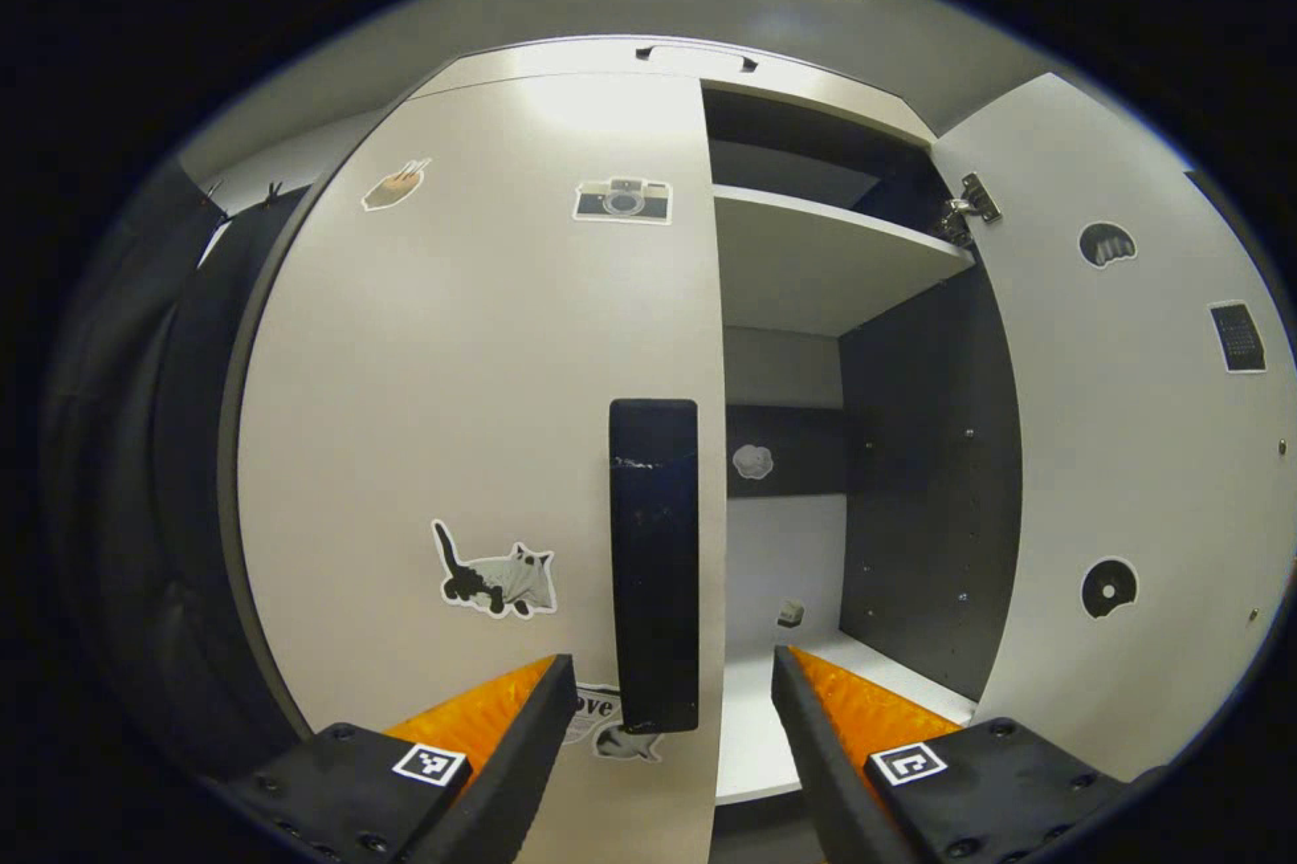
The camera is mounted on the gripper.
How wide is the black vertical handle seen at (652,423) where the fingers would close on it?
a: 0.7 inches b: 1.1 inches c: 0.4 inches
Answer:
b
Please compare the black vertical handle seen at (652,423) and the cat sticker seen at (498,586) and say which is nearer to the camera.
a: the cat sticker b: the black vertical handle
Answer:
b
